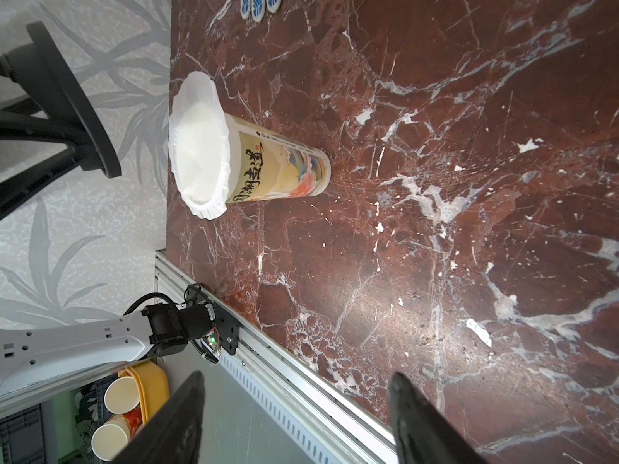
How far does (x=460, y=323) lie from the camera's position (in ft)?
0.875

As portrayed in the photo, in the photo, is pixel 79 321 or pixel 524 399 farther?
pixel 79 321

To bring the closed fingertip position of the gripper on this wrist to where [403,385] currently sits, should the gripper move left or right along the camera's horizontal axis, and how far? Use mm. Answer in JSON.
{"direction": "right", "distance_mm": 35}

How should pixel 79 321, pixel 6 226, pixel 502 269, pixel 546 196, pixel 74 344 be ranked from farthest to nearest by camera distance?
pixel 79 321
pixel 6 226
pixel 74 344
pixel 502 269
pixel 546 196

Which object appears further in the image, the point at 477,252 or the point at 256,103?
the point at 256,103

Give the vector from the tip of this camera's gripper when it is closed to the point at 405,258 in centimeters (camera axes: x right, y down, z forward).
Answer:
(11.0, -2.3, 20.1)

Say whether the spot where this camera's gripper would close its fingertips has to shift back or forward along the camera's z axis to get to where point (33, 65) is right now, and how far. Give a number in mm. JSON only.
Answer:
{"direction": "forward", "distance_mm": 38}

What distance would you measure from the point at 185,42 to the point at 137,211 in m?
0.410

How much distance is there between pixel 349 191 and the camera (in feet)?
1.093

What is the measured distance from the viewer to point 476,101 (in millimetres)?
247

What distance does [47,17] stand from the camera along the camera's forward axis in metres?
0.487

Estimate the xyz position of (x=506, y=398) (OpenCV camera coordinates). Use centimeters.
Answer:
(17.8, 14.1, 24.7)

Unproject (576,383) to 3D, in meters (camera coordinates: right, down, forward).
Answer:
(0.211, 0.112, 0.219)

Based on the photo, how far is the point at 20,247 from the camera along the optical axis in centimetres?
52.7

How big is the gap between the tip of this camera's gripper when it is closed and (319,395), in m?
0.338

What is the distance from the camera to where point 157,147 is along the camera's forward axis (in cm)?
68.8

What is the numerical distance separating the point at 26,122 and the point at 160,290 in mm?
705

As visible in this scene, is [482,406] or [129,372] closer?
[482,406]

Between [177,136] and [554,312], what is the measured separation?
363mm

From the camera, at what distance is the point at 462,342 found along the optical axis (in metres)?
0.266

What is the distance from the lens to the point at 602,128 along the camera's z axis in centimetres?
20.2

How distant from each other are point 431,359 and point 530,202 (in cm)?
16.8

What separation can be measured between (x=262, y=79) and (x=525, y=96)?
34.3cm

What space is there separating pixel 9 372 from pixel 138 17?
0.704m

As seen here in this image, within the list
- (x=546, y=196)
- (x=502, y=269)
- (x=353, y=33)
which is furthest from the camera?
(x=353, y=33)

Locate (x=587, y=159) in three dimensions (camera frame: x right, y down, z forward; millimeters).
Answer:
(207, -50, 208)

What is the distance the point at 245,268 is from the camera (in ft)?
1.563
